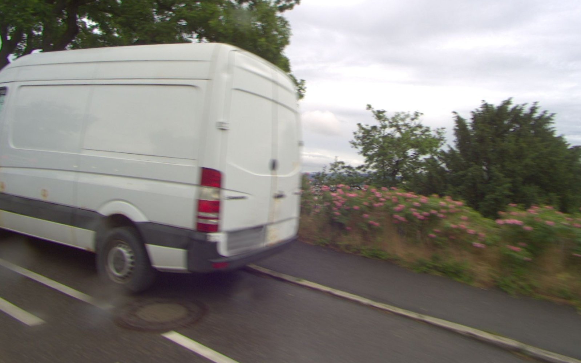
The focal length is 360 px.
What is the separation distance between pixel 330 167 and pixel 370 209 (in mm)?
19048

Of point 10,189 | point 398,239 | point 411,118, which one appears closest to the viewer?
point 10,189

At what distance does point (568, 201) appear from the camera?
11078 mm

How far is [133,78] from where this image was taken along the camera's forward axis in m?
3.91

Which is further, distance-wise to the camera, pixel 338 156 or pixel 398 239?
pixel 338 156

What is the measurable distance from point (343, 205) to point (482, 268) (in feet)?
8.86

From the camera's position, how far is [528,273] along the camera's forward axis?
512cm

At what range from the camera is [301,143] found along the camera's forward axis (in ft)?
16.0

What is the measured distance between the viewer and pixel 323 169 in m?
26.8

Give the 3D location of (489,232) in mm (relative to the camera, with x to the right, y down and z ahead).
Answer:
(3204, 787, 5548)

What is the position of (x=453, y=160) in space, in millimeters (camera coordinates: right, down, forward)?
(5933, -722, 12682)

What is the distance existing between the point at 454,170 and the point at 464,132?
1.85m

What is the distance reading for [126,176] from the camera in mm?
3791

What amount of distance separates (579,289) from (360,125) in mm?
21920

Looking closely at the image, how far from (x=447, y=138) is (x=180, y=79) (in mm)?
22366

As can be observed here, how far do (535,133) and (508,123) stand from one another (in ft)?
3.25

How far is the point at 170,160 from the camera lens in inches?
141

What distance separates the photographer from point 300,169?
4879 millimetres

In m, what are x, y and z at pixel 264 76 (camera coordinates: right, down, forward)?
(-0.28, -1.10, 3.93)

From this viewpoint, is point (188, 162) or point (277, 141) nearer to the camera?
point (188, 162)

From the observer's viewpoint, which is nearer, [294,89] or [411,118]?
[294,89]

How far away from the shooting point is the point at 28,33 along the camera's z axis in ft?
26.5

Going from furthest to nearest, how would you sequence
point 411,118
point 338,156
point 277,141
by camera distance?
1. point 338,156
2. point 411,118
3. point 277,141
